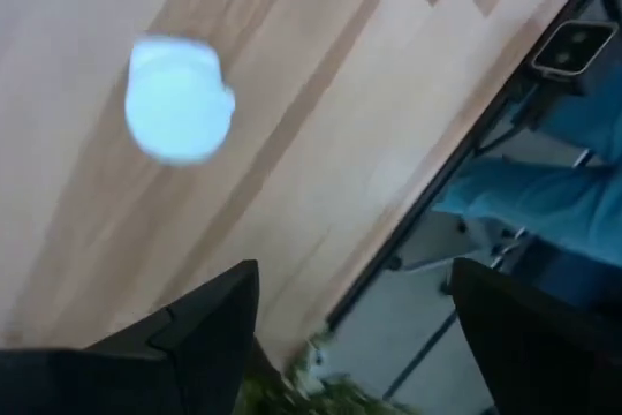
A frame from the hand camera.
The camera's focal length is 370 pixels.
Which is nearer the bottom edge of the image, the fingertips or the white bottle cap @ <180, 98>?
the fingertips

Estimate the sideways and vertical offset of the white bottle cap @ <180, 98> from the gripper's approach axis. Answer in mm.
65 left and 47 up

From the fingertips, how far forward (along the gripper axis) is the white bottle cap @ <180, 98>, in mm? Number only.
54

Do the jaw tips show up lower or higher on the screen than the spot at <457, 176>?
lower

